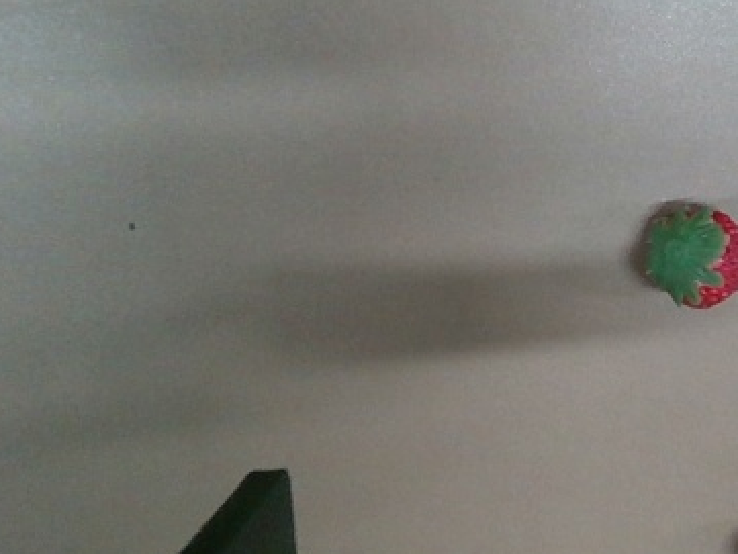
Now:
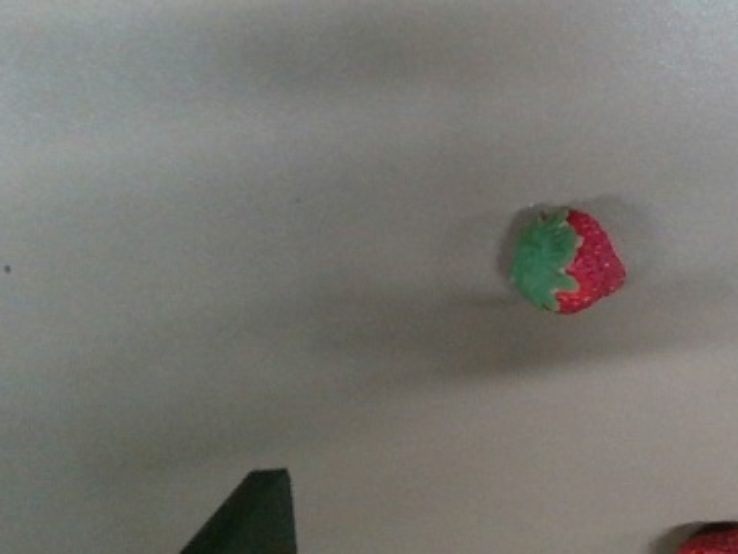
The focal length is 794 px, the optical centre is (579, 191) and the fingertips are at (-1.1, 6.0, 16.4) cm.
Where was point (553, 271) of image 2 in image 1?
[700, 266]
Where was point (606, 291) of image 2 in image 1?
out of view
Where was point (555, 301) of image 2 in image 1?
[697, 295]
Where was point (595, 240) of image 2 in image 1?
out of view
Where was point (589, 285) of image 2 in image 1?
[731, 281]
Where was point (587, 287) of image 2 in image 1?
[729, 283]
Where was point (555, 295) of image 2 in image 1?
[698, 289]
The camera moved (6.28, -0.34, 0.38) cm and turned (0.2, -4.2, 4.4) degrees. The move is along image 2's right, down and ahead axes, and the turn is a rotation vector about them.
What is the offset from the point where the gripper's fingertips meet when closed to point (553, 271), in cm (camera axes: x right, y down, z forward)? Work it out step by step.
In image 1: (700, 266)
Lens distortion: small
Without the rotation = (700, 266) rotated by (-0.2, 4.2, -4.4) degrees = (766, 258)
Parallax in x = 766 − 553 = 213 px
Pixels from centre = 766 − 579 = 187 px
Depth = (focal length × move right − pixels from centre × move ahead) ÷ parallax = (794 × 6.28 − 187 × 0.38) ÷ 213 = (4986.32 − 71.06) ÷ 213 = 4915.26 ÷ 213 = 23.1 cm
Right of the camera = (x − centre x) × depth ÷ focal length = (553 − 579) × 23.1 ÷ 794 = -0.8 cm
Down from the camera = (y − centre y) × depth ÷ focal length = (271 − 191) × 23.1 ÷ 794 = 2.3 cm
From the fingertips = (right, down, depth) − fingertips = (-0.8, 2.3, 23.1) − (-1.1, 6.0, 16.4) = (0.3, -3.7, 6.7) cm
Would closing now pinch that exact spot? no
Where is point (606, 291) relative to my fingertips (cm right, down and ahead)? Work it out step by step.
In image 1: out of view, so can't triangulate
Depth by eye ≈ 24.5 cm
Right of the camera = (x − centre x) × depth ÷ focal length = (606 − 579) × 24.5 ÷ 794 = 0.8 cm
Down from the camera = (y − centre y) × depth ÷ focal length = (291 − 191) × 24.5 ÷ 794 = 3.1 cm
From the fingertips = (right, down, depth) − fingertips = (0.8, 3.1, 24.5) − (-1.1, 6.0, 16.4) = (1.9, -2.9, 8.1) cm
Would closing now pinch that exact spot? no
